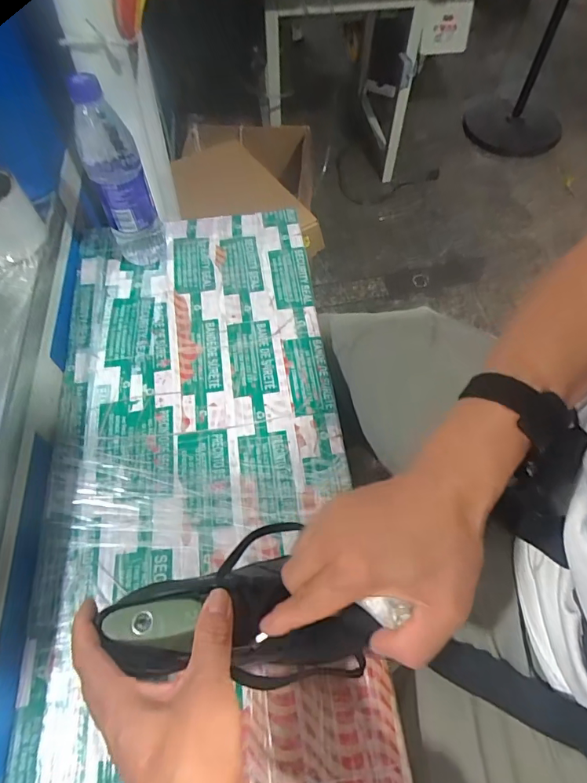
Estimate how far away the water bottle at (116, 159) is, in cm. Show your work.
Opposite edges: (82, 73), (149, 268)
Actual span ≈ 25.3 cm
Span in pixels = √((149 − 82)² + (268 − 73)²) = 206 px
Focal length ≈ 450 px
Distance = focal length × actual span / span in pixels = 450 × 25.3 / 206 = 55.3 cm
